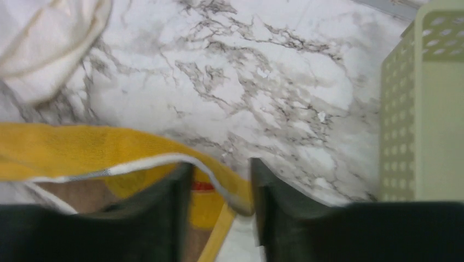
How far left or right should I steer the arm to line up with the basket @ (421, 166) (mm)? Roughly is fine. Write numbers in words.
right by one hundred forty-four millimetres
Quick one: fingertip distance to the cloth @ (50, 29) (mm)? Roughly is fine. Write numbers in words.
three hundred thirty millimetres
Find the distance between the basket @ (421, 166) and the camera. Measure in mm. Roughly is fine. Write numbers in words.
one hundred seventy-one millimetres
